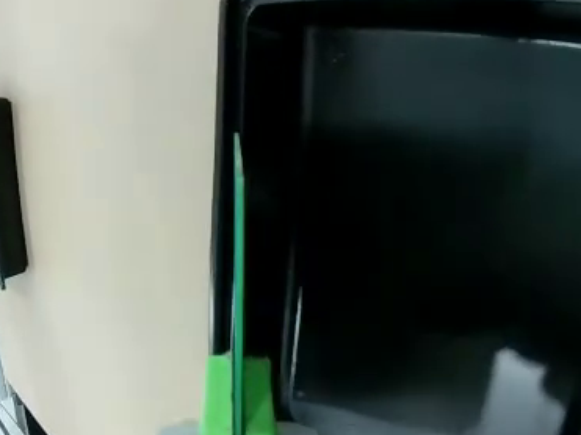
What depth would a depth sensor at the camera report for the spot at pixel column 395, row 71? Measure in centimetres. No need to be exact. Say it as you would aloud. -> seventeen centimetres
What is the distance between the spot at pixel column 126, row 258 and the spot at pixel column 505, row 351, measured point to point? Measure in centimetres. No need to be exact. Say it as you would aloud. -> twenty-three centimetres
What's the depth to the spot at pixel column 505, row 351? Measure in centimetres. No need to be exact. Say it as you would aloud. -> fifteen centimetres
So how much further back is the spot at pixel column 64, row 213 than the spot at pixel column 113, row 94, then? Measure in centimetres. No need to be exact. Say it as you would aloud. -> eight centimetres
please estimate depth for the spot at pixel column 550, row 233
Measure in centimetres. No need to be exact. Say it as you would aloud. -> fourteen centimetres
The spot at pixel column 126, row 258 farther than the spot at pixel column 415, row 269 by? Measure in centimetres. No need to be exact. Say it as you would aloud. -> fifteen centimetres
